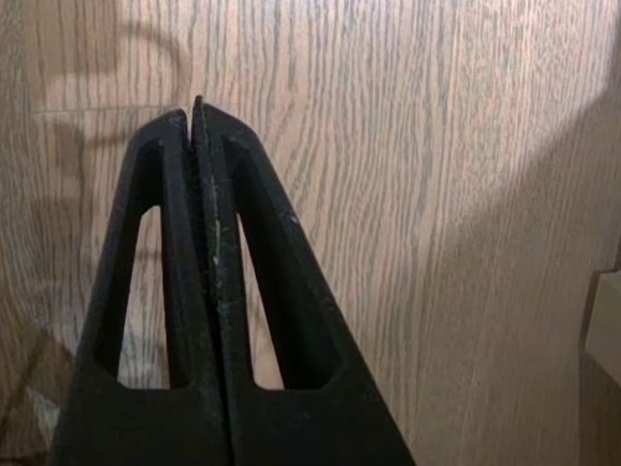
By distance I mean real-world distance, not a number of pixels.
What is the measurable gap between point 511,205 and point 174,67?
23.6 cm

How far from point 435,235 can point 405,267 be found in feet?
0.09

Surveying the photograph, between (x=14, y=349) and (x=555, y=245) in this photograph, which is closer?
(x=14, y=349)

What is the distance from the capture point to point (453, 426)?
619mm

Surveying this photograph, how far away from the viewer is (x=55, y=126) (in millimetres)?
459

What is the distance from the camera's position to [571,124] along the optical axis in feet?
1.76

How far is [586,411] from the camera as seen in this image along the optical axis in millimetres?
639

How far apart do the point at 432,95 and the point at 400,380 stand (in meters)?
0.20

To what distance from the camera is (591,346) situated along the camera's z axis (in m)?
0.59

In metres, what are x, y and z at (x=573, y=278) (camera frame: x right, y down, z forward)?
(0.169, 0.028, 0.587)

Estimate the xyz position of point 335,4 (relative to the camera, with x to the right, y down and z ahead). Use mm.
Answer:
(13, -133, 467)

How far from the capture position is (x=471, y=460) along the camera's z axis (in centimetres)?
63.6

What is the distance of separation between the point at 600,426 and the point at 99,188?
408mm

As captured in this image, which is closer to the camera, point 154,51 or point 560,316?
point 154,51

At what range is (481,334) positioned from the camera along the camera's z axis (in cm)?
58.8

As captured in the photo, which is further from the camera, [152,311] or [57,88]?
[152,311]

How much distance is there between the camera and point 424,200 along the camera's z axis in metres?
0.53

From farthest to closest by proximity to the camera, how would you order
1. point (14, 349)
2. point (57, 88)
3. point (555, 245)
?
point (555, 245) → point (14, 349) → point (57, 88)

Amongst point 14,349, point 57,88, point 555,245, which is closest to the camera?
point 57,88

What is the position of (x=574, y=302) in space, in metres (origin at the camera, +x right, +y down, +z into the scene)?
(0.172, 0.045, 0.596)

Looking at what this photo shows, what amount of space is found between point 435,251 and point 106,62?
0.25m

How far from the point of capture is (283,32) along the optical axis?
46.6 centimetres

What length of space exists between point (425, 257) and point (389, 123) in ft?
0.32
